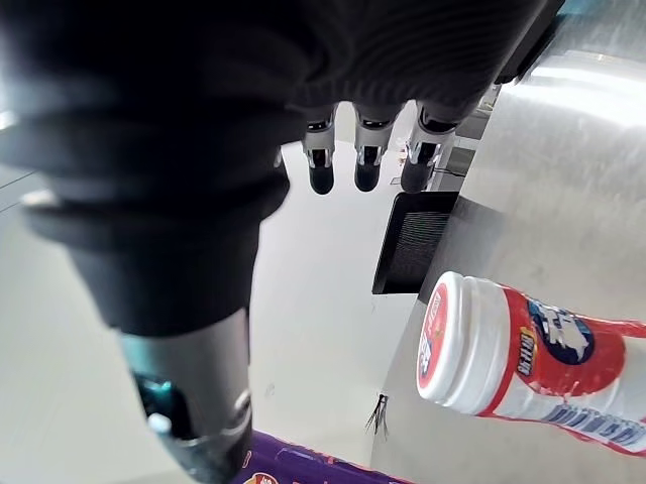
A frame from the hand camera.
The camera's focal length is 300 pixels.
From the viewpoint of this photo, the bottle at (526, 353) is 0.092 m away.
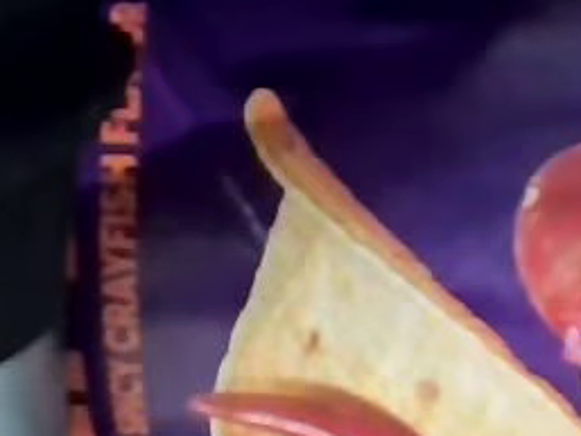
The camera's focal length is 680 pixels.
From the viewpoint of this photo, the purple can at (423, 218) is 0.075 m away.
